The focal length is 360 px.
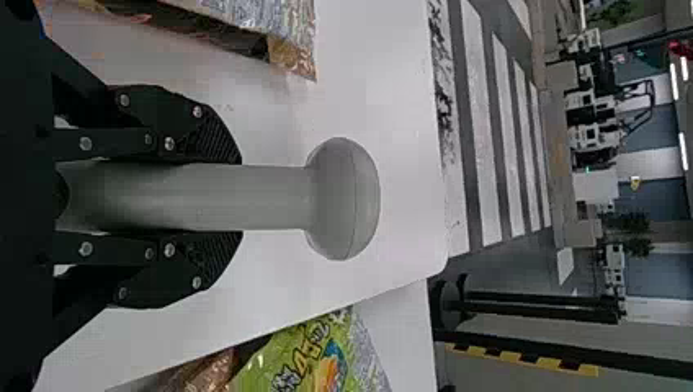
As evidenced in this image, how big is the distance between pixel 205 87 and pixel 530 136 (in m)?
5.375

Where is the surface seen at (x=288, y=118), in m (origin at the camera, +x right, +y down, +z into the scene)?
(-0.056, -0.067, 0.313)

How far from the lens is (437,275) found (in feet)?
7.373

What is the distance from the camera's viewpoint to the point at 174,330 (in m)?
0.220

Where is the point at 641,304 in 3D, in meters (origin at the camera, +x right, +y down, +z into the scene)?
(9.639, 3.677, 11.724)

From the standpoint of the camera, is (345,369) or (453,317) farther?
(453,317)

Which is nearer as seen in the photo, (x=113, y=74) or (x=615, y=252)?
(x=113, y=74)

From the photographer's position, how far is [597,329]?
7.369 feet

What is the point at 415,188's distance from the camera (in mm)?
485

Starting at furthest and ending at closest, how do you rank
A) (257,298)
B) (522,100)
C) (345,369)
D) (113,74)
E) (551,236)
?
(551,236) > (522,100) > (345,369) > (257,298) > (113,74)

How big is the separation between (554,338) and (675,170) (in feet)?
43.481

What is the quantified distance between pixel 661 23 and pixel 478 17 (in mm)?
12130

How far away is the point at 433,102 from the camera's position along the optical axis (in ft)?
1.815

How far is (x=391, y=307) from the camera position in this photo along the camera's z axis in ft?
1.634

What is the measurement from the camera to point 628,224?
12081mm

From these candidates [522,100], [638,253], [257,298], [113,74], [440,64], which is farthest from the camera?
[638,253]

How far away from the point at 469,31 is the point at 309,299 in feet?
11.429

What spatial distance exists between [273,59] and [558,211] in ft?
21.532

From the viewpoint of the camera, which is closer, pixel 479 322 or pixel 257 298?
pixel 257 298

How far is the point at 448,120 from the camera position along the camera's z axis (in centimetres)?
262.1

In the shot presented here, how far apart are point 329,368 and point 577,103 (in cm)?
911.4

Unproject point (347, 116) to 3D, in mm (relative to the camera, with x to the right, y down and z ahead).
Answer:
(-5, -83, 381)

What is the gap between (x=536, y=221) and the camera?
15.643 feet
